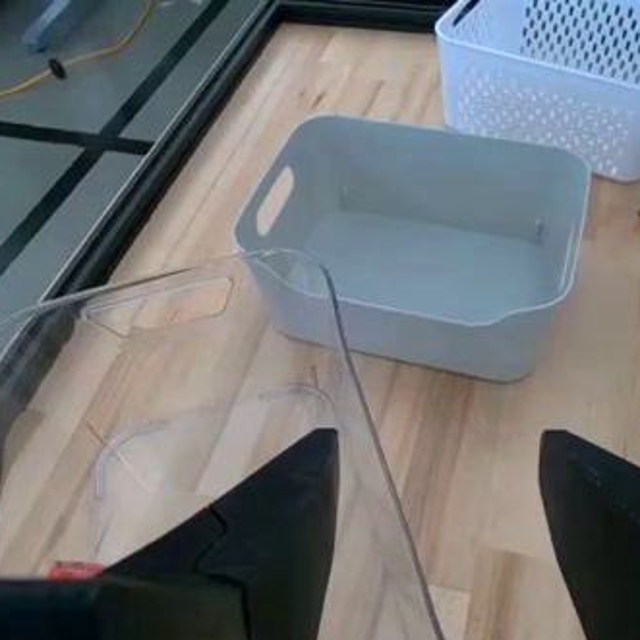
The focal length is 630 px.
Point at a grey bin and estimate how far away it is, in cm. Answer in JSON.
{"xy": [439, 213], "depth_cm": 45.7}
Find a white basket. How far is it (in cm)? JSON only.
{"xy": [567, 70], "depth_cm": 43.8}
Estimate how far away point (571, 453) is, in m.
0.09
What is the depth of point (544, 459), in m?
0.10
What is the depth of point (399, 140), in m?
0.42
